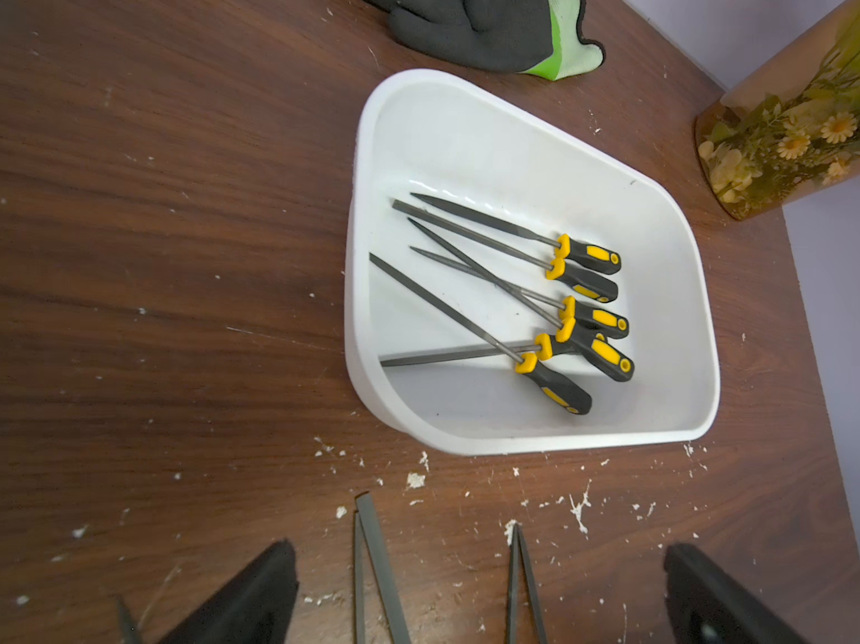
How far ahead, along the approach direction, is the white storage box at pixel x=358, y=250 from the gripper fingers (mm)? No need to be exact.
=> about 71 mm
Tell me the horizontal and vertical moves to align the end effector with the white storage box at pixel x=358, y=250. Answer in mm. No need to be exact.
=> left 42 mm, up 53 mm
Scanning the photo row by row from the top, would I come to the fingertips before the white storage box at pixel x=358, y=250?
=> no
